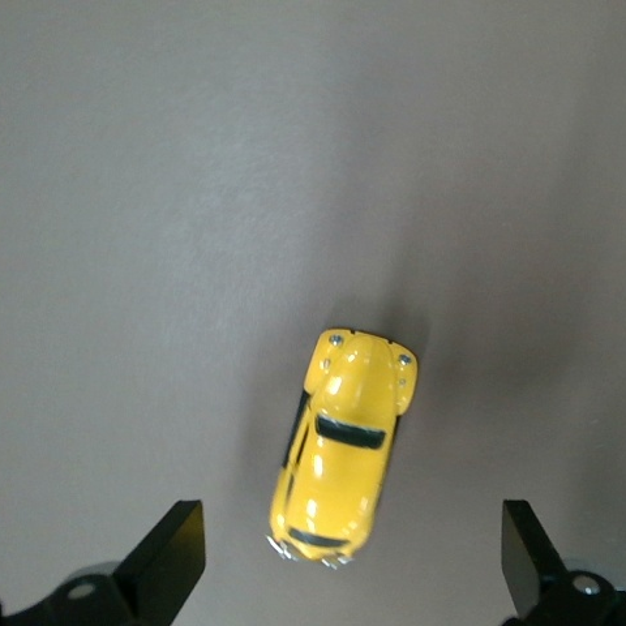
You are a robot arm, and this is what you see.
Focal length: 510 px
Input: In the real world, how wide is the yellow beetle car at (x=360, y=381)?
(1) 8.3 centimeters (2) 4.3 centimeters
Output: 2
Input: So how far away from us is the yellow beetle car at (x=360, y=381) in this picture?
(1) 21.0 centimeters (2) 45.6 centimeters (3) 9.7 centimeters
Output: 1
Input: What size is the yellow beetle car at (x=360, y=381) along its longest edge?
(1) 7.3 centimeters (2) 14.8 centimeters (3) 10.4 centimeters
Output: 3
